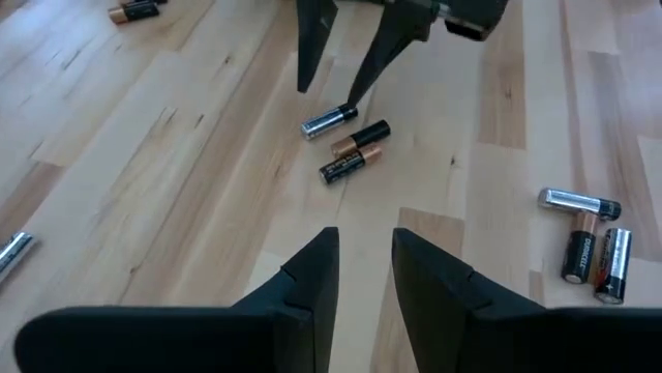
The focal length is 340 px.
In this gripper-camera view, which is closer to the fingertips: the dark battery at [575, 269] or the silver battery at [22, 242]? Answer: the dark battery
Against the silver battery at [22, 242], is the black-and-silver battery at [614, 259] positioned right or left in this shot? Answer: right
